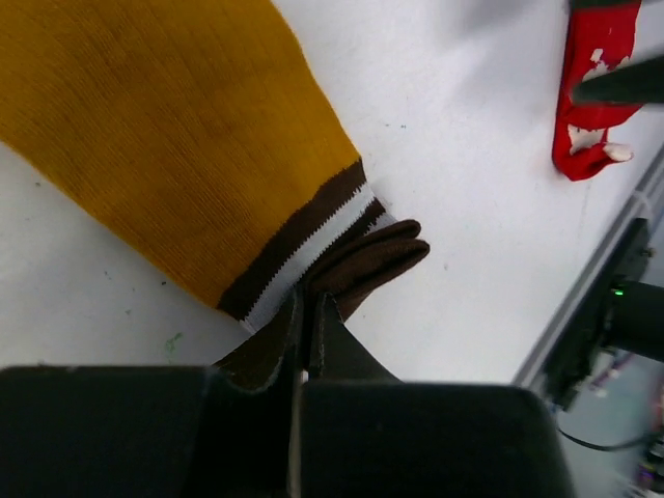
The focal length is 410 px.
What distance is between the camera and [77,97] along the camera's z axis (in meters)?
0.101

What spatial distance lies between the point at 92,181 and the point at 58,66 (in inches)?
1.09

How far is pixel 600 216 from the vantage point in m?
0.342

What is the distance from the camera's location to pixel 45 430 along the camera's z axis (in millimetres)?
31

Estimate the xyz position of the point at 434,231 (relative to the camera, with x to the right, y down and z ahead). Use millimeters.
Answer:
(53, -10, 206)

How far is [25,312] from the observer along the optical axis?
105 mm

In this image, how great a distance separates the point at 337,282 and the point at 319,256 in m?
0.012

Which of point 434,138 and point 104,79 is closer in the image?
point 104,79

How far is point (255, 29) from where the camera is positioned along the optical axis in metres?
0.120

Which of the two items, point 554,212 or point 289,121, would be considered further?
point 554,212

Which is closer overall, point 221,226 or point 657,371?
point 221,226

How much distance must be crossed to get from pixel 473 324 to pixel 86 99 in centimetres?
22.4

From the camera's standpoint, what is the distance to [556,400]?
344 millimetres

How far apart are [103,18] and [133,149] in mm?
32

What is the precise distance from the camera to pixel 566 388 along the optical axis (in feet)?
1.133

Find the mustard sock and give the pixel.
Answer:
[176,136]

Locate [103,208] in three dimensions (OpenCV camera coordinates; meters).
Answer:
(-0.061, -0.012, 0.109)

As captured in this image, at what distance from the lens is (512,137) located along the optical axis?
23.4 centimetres
